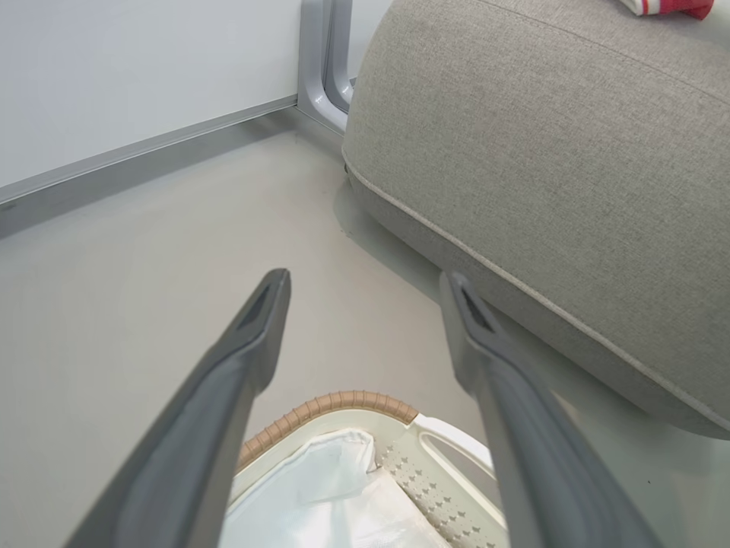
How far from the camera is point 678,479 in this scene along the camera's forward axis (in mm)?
414

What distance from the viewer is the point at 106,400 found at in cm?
34.5

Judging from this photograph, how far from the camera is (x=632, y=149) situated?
10.92 inches

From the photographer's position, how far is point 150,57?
427 mm

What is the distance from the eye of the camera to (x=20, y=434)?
0.31 metres

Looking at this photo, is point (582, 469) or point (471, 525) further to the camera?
point (471, 525)

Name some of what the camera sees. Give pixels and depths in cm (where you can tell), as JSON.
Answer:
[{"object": "clothing", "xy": [665, 7]}, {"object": "metal baseboard", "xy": [56, 179], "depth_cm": 42.7}, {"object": "metal leg", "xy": [318, 59], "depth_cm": 60.8}, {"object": "basket", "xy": [435, 485], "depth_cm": 27.0}]

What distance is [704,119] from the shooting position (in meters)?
0.26

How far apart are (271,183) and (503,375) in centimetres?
56.8

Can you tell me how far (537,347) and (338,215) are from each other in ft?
1.10

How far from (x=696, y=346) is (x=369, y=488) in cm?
29.9

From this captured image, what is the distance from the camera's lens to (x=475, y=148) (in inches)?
13.52

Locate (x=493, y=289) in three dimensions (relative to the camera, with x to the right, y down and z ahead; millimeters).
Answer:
(146, 17, 428)

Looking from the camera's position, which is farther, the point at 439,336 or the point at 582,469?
the point at 439,336

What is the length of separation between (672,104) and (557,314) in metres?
0.20

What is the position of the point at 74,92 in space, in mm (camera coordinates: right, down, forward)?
(-322, -202, 386)

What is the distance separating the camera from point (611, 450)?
0.42m

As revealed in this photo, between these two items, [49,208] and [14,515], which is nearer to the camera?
[14,515]
